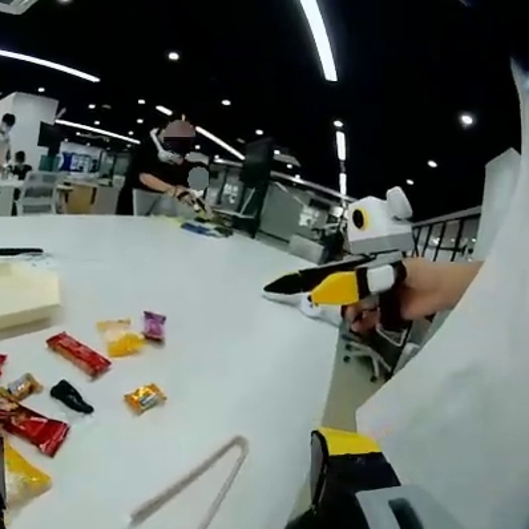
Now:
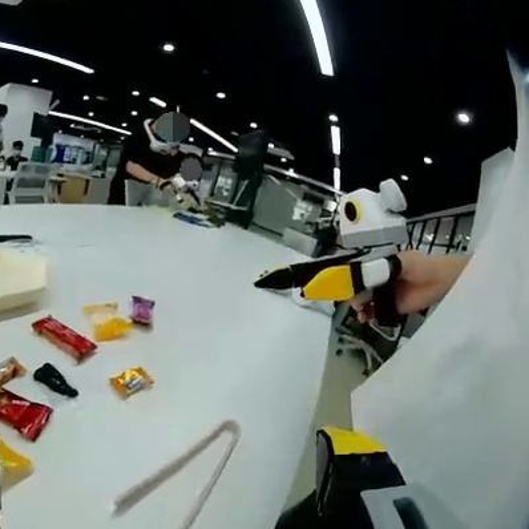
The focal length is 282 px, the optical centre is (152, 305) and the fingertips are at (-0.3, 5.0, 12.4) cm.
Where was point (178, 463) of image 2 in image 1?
[189, 478]
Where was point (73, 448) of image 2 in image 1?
[90, 463]
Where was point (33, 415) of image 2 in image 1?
[51, 431]
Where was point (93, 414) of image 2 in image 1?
[109, 430]
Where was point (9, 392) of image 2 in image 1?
[27, 409]
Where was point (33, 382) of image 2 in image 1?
[50, 398]
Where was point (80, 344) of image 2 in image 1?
[94, 361]
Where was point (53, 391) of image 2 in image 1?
[70, 408]
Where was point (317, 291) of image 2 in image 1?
[323, 296]
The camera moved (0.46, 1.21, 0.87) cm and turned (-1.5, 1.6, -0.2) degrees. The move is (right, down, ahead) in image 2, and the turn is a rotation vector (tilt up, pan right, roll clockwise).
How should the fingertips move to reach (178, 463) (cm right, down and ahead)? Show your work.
In image 1: (189, 478)
Lens distortion: too large to triangulate
Depth by eye ≈ 20.8 cm
Right of the camera ≈ 2.1 cm
Down from the camera ≈ 13.1 cm
Offset = (right, down, depth) − fingertips = (2.1, 13.1, 20.8) − (-0.3, 5.0, 12.4) = (2.4, 8.1, 8.4) cm
If I closed now, would that point be between the fingertips? no
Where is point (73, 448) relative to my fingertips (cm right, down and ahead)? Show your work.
In image 1: (90, 463)
Lens distortion: too large to triangulate
Depth by eye ≈ 19.8 cm
Right of the camera ≈ -6.3 cm
Down from the camera ≈ 11.3 cm
Offset = (right, down, depth) − fingertips = (-6.3, 11.3, 19.8) − (-0.3, 5.0, 12.4) = (-6.0, 6.3, 7.4) cm
If I closed now, would that point be between the fingertips? no
